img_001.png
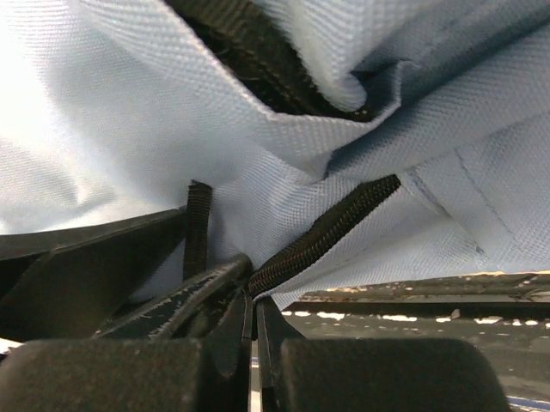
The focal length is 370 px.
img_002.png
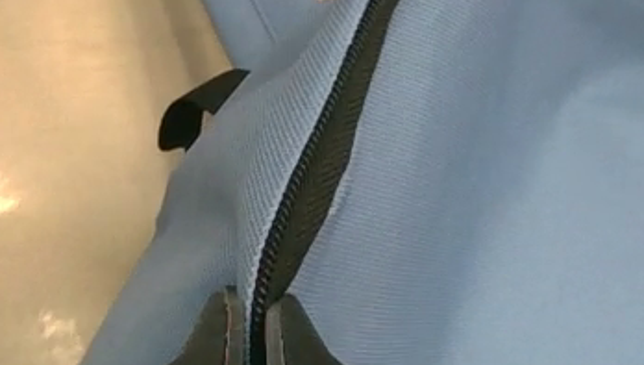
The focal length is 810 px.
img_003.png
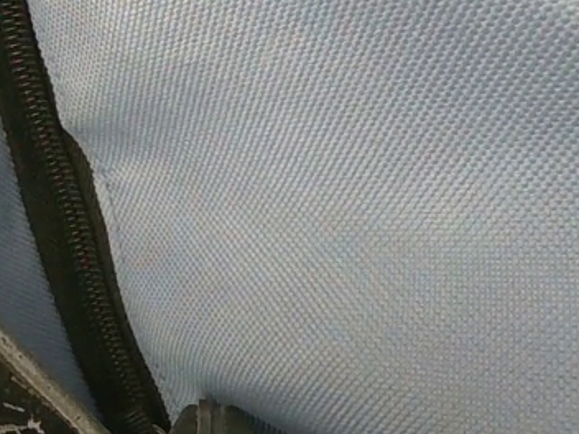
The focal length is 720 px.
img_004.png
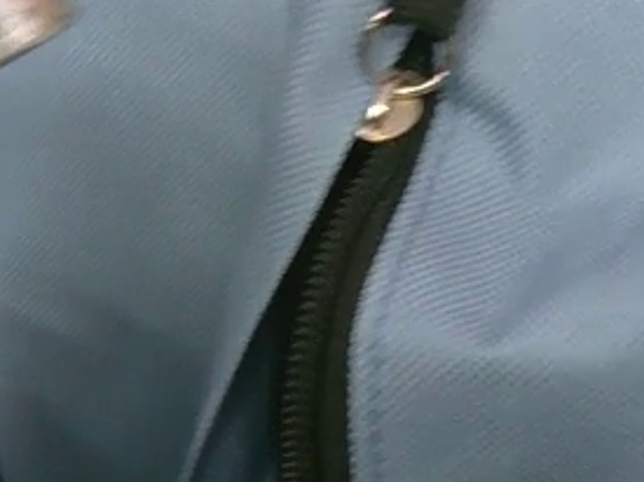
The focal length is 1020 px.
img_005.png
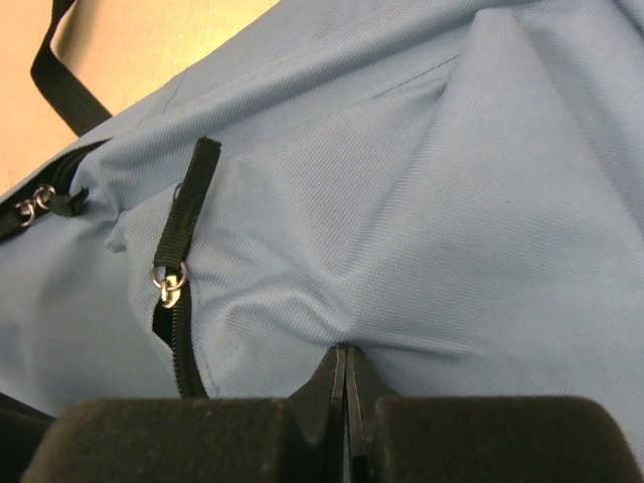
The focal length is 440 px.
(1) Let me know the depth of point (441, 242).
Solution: about 5.2 inches
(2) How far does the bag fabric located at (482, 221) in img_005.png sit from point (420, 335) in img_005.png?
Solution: about 1.6 inches
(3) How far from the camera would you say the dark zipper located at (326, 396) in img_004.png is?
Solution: about 5.9 inches
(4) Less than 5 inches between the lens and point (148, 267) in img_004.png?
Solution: nope
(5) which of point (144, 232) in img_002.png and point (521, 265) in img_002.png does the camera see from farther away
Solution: point (144, 232) in img_002.png
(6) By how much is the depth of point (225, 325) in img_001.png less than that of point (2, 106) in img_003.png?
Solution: 1.7 inches
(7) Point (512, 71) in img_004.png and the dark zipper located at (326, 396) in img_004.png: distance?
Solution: about 2.2 inches
